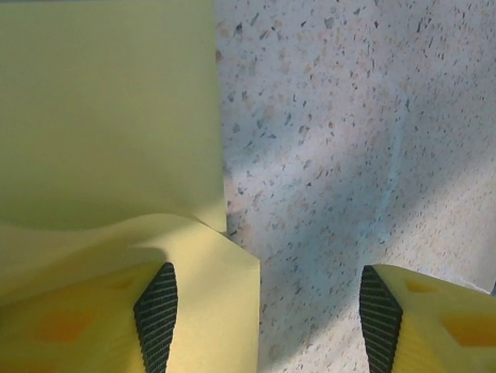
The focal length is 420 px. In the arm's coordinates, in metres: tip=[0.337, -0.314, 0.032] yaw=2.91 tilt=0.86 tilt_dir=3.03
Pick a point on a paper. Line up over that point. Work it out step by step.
Paper: pixel (72, 109)
Spot straight below the gripper: (212, 247)
Offset right in the image: about -0.028 m
Offset up in the image: about 0.044 m
Image right, in the arm's axes = (cos(yaw), sin(yaw)) = (cos(2.91), sin(2.91)) = (-0.973, 0.230)
Image up, in the arm's axes = (-sin(yaw), cos(yaw)) = (-0.230, -0.973)
Move = offset right * image right + offset up * image up = -0.028 * (-0.973, 0.230) + 0.044 * (-0.230, -0.973) = (0.017, -0.049) m
Goal = tip + move = (0.337, -0.314) + (0.017, -0.049) = (0.354, -0.363) m
Distance to move = sqrt(0.017^2 + (-0.049)^2) = 0.052 m
Lined up before the move (within 0.02 m)? 0.052 >= 0.02, so no
